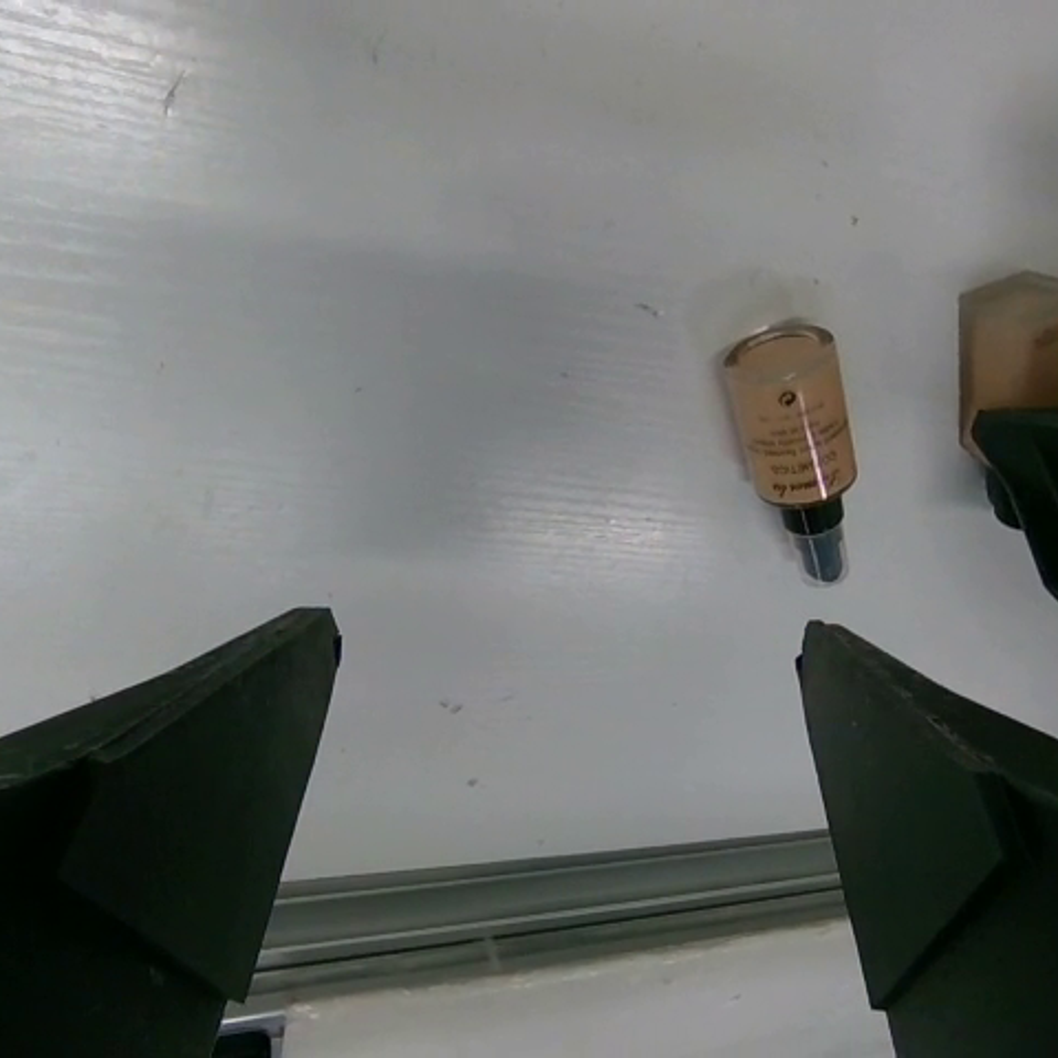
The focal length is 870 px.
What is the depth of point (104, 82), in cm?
20.5
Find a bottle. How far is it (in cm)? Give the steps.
Location: (781, 373)
Opposite edges: (750, 467), (851, 443)
Apparent size = √((851 − 750)² + (467 − 443)²) = 104 px
Actual size ≈ 3.4 cm
Distance from the camera = focal length × actual size ÷ apparent size = 870 × 3.4 ÷ 104 = 28.4 cm
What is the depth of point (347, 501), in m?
0.27
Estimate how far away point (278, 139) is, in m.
0.22
